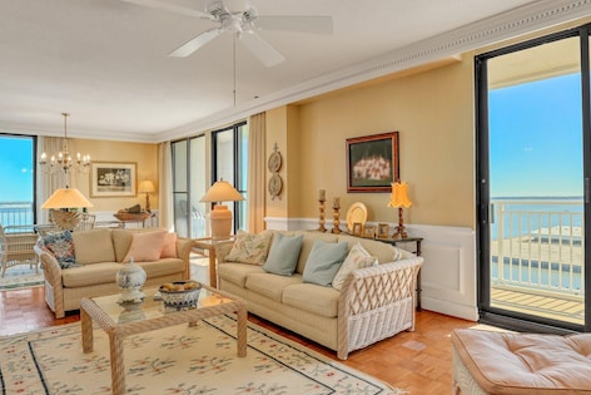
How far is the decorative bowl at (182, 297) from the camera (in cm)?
290.2
